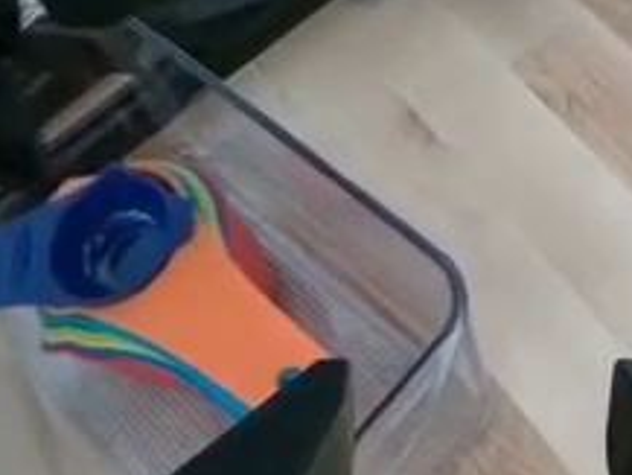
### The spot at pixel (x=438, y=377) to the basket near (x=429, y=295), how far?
3.5 centimetres

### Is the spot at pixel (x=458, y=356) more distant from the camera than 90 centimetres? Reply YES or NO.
NO

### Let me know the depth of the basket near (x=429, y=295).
38.1 centimetres

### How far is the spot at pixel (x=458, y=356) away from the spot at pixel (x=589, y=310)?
5.3 centimetres

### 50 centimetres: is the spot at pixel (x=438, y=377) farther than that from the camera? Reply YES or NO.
NO

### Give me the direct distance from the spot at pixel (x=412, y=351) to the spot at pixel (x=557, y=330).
5.8 centimetres

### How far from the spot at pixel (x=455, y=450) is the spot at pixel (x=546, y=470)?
3.5 centimetres

